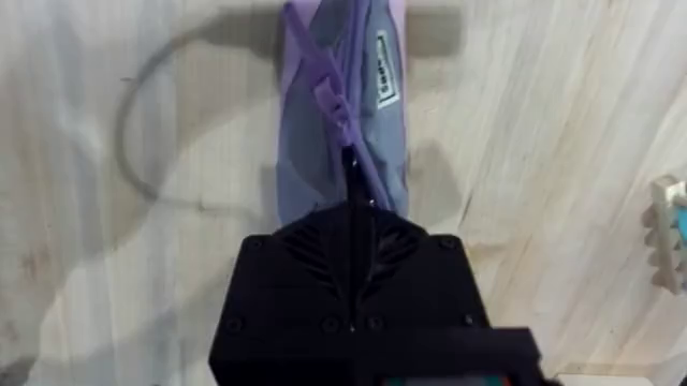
**Question:** Which has the larger distance to the camera, the spot at x=513, y=79 or the bag at x=344, y=128?
(a) the spot at x=513, y=79
(b) the bag at x=344, y=128
**Answer:** a

**Question:** Could you estimate how far the spot at x=110, y=213 is from the camera?
(a) 12 in
(b) 3 in
(c) 23 in
(d) 6 in
**Answer:** a

**Question:** How far from the camera would you say the spot at x=338, y=53 is?
(a) 8 in
(b) 14 in
**Answer:** a

**Question:** Could you estimate how far the spot at x=339, y=80 is from the camera?
(a) 27 in
(b) 4 in
(c) 14 in
(d) 8 in
**Answer:** d

**Question:** Quick one: depth of the spot at x=108, y=101?
(a) 2 in
(b) 10 in
(c) 5 in
(d) 1 in
**Answer:** b

**Question:** Compute the depth of the spot at x=209, y=45 in camera coordinates.
(a) 21 in
(b) 10 in
**Answer:** b

